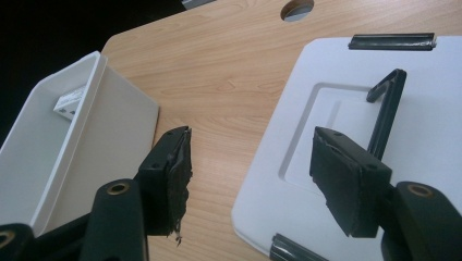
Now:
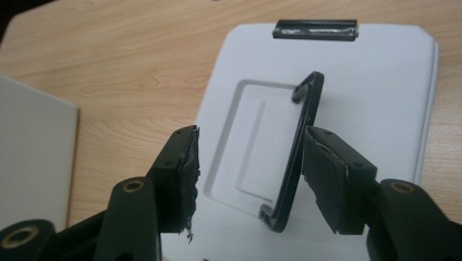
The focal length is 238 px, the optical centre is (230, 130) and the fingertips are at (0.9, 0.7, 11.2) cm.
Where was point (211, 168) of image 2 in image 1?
[286, 155]
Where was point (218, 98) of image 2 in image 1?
[294, 97]
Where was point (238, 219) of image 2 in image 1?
[312, 201]
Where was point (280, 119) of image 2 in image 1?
[355, 116]
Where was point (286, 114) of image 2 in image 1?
[361, 112]
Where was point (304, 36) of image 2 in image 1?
[380, 47]
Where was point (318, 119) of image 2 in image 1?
[398, 116]
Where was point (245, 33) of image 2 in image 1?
[322, 45]
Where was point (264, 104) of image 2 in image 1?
[338, 104]
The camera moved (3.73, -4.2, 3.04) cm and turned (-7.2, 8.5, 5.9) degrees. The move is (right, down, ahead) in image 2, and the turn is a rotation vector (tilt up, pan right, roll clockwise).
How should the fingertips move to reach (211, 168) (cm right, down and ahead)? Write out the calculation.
In image 1: (286, 155)
Lens distortion: small
With the camera's turn undone = (286, 155) rotated by (7.2, -8.5, -5.9) degrees = (250, 121)
Shift in y = 121 - 168 = -47 px
Pixels from centre = 121 - 130 = -9 px
Depth = (focal length · move down - pixels from centre · move ahead) / shift = (238 · (-4.2) - (-9) · 3.04) / (-47) = (-999.6 - (-27.36)) / (-47) = -972.24 / (-47) = 20.7 cm
Right of the camera = (x - centre x) · depth / focal length = (211 - 230) · 20.7 / 238 = -1.7 cm
Down from the camera = (y - centre y) · depth / focal length = (168 - 130) · 20.7 / 238 = 3.3 cm
Offset = (right, down, depth) - fingertips = (-1.7, 3.3, 20.7) - (0.9, 0.7, 11.2) = (-2.6, 2.6, 9.5) cm
Is that point where the fingertips would close? no
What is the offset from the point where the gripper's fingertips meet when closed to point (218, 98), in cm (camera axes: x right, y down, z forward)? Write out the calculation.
In image 1: (294, 97)
Lens distortion: small
With the camera's turn undone = (294, 97) rotated by (7.2, -8.5, -5.9) degrees = (253, 62)
Shift in y = 62 - 98 = -36 px
Pixels from centre = 62 - 130 = -68 px
Depth = (focal length · move down - pixels from centre · move ahead) / shift = (238 · (-4.2) - (-68) · 3.04) / (-36) = (-999.6 - (-206.72)) / (-36) = -792.88 / (-36) = 22.0 cm
Right of the camera = (x - centre x) · depth / focal length = (218 - 230) · 22.0 / 238 = -1.1 cm
Down from the camera = (y - centre y) · depth / focal length = (98 - 130) · 22.0 / 238 = -3.0 cm
Offset = (right, down, depth) - fingertips = (-1.1, -3.0, 22.0) - (0.9, 0.7, 11.2) = (-2.0, -3.7, 10.8) cm
Is that point where the fingertips would close? no
